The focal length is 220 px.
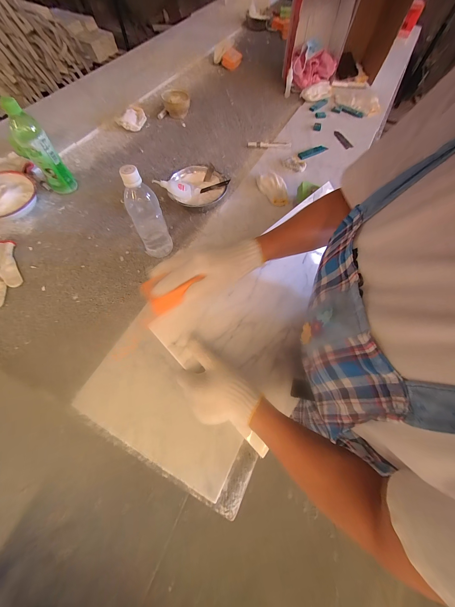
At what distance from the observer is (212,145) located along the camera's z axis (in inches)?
29.22

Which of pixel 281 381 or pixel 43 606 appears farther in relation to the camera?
pixel 43 606

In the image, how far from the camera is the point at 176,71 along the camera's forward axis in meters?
0.97

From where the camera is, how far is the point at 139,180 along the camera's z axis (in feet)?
1.28

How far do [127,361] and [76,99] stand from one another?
3.244 ft

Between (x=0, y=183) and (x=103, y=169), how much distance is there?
0.26 meters

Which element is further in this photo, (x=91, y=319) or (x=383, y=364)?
(x=91, y=319)

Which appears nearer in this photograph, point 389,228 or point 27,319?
point 389,228

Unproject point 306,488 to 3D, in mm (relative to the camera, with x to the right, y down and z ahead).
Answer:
(95, 223, 264)

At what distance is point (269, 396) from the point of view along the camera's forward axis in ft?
1.34

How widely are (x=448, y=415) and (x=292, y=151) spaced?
2.685ft

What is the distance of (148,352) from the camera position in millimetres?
436

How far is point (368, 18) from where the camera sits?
80.1 centimetres

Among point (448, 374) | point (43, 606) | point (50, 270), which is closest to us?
point (448, 374)

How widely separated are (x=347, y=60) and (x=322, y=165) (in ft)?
1.92

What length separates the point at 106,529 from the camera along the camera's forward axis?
0.87 meters

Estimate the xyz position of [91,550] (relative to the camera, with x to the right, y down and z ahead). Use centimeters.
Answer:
(-52.2, 94.8, 84.3)

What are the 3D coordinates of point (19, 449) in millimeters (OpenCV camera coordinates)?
(-947, 665, 999)

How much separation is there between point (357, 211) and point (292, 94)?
994 millimetres

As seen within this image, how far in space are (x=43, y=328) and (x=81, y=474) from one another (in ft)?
2.95

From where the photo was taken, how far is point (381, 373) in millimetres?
176

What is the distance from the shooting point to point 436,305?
153 mm

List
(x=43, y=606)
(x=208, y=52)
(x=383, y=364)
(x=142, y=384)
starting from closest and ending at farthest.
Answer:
(x=383, y=364), (x=142, y=384), (x=43, y=606), (x=208, y=52)
